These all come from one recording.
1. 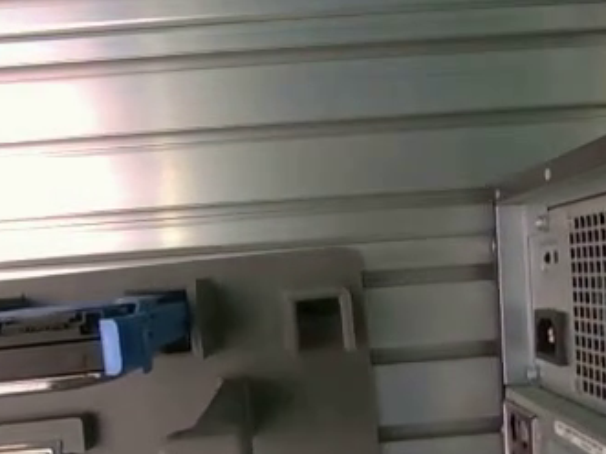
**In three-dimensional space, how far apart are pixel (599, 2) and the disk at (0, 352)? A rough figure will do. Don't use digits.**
Thirteen inches

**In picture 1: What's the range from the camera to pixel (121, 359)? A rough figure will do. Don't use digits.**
Eight inches

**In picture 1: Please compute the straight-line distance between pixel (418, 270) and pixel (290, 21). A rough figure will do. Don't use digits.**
Six inches

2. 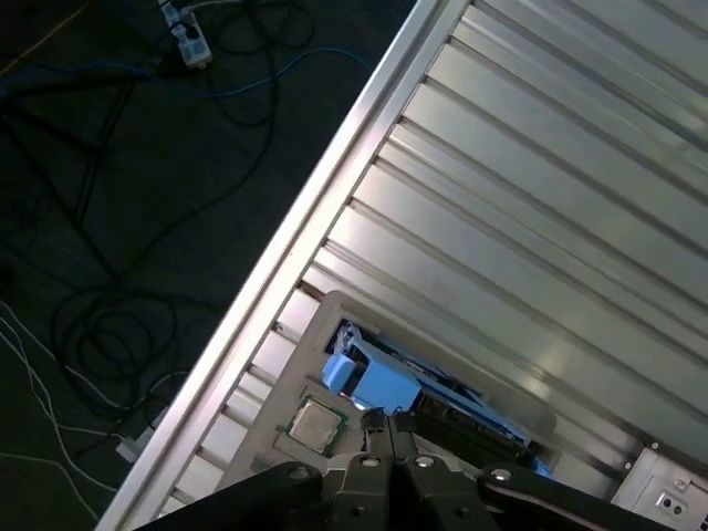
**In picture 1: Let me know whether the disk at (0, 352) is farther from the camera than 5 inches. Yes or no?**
Yes

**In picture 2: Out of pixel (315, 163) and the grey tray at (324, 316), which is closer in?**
The grey tray at (324, 316)

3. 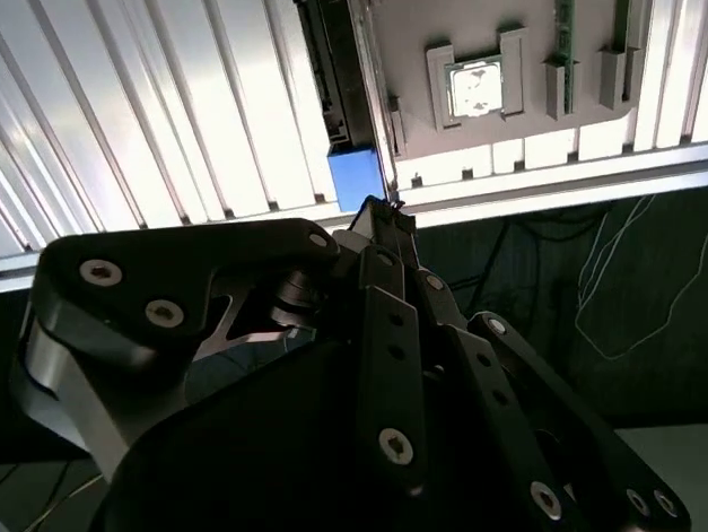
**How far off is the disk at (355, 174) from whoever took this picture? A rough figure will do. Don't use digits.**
Seven inches

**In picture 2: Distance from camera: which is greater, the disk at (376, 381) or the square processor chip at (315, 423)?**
The square processor chip

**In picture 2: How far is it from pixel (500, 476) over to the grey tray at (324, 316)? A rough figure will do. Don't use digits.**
Ten inches

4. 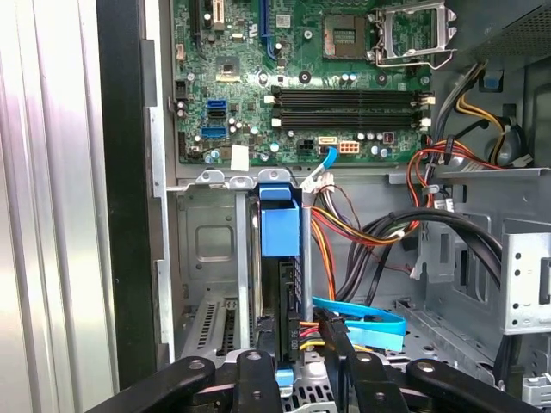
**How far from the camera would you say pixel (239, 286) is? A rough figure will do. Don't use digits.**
Eight inches

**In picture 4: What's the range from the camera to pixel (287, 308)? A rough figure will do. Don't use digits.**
Eight inches

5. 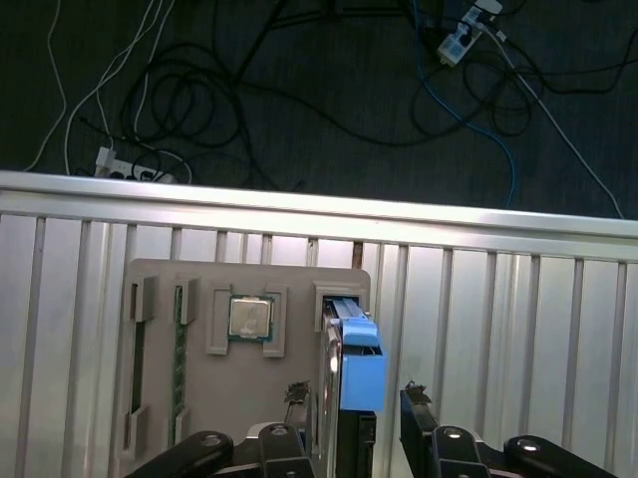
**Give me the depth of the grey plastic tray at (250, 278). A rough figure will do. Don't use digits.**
Thirteen inches

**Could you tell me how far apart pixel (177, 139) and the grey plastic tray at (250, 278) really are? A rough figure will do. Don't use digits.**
Thirty-six inches

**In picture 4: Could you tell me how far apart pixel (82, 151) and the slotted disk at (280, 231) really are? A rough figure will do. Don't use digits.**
Ten inches

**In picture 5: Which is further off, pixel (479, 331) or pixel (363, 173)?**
Pixel (363, 173)

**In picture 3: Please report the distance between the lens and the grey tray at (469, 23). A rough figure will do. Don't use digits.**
Eleven inches

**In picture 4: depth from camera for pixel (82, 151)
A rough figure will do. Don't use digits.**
Thirteen inches

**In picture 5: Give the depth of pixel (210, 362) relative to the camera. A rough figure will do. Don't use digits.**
Thirteen inches

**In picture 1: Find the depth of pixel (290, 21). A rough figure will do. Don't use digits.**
Fifteen inches

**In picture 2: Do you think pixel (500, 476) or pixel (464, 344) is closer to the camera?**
Pixel (500, 476)

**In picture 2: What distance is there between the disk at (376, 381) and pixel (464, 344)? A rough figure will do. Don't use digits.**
Seven inches

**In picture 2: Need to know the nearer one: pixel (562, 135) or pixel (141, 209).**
Pixel (562, 135)

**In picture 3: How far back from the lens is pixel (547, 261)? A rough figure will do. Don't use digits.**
Fifty inches

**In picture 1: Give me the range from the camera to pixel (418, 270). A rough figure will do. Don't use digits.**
Fifteen inches

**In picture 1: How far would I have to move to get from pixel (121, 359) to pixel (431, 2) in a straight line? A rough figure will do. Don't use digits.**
Ten inches

